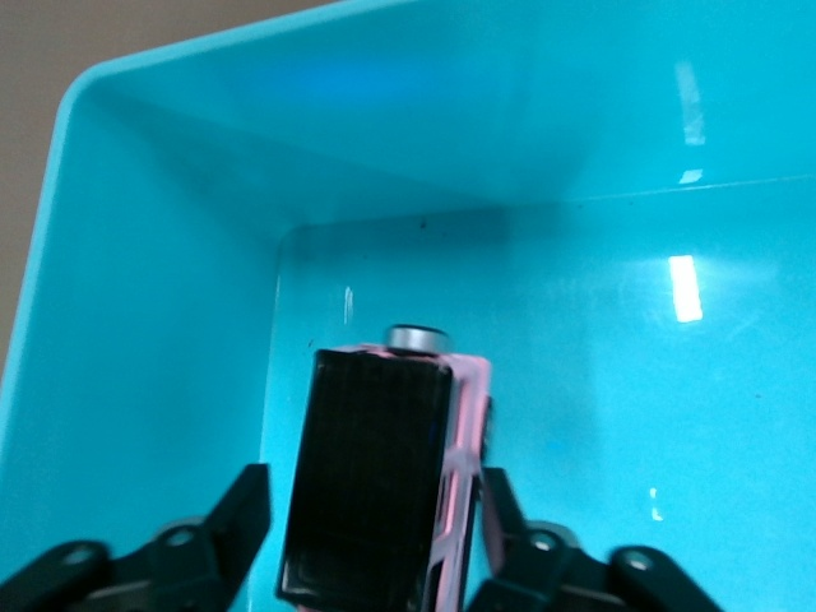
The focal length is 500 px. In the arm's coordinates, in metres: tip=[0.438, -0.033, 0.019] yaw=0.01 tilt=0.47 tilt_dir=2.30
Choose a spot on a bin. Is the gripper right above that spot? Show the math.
Bin: at (570, 185)
Going straight down, the gripper lands at: (378, 487)
Gap right in the picture ≈ 0.069 m
Gap up in the picture ≈ 0.103 m
Picture right, in the arm's axes = (cos(yaw), sin(yaw)) = (cos(0.01), sin(0.01)) = (1.000, 0.010)
Picture up, in the arm's axes = (-sin(yaw), cos(yaw)) = (-0.010, 1.000)
Move = gap right × picture right + gap up × picture up = 0.069 × (1.000, 0.010) + 0.103 × (-0.010, 1.000) = (0.068, 0.104) m
New position = tip + move = (0.438, -0.033) + (0.068, 0.104) = (0.506, 0.071) m
Distance to move = √(0.068² + 0.104²) = 0.124 m
Lined up (within 0.02 m)? 0.124 ≥ 0.02, so no
